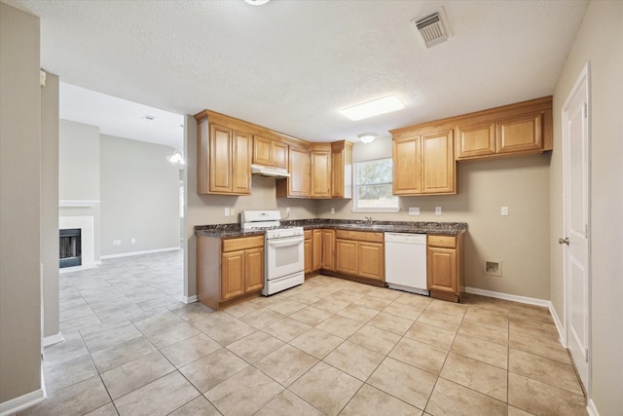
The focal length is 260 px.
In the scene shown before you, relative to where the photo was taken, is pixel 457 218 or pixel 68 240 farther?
pixel 68 240

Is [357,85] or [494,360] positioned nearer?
[494,360]

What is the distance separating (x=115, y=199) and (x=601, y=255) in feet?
26.5

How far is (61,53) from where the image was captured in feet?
6.91

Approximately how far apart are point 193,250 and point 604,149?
3973mm

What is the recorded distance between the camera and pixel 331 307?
3.23m

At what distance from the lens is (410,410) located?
1.58m

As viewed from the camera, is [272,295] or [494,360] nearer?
[494,360]

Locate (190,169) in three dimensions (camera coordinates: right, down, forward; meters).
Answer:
(-1.66, -0.53, 3.50)

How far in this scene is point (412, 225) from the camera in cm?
425

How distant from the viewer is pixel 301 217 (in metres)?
5.26

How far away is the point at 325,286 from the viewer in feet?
13.4

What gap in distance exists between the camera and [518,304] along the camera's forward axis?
3.27 m

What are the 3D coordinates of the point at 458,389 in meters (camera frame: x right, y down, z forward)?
(1.02, 1.25, 1.76)

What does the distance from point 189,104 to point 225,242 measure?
1.76 metres

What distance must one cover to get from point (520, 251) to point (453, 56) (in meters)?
2.72

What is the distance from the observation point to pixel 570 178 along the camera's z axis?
218cm

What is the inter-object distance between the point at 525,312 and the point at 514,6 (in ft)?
10.3

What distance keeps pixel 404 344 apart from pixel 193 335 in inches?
80.1

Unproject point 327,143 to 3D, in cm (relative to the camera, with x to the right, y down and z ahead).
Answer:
(32, -126, 502)

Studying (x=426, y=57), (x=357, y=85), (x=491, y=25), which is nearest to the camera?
(x=491, y=25)

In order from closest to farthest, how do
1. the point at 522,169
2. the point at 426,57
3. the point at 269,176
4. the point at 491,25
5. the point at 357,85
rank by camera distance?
the point at 491,25
the point at 426,57
the point at 357,85
the point at 522,169
the point at 269,176

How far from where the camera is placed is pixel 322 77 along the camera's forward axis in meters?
2.51
